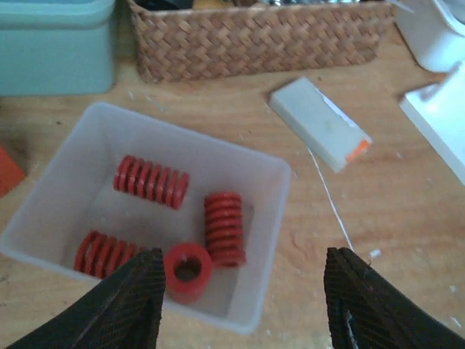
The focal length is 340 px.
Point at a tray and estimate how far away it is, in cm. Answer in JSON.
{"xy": [274, 185], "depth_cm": 24.0}
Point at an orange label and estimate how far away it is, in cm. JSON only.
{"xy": [358, 150], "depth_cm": 31.3}
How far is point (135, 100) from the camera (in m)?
0.324
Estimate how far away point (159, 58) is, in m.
0.305
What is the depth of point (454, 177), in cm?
33.7
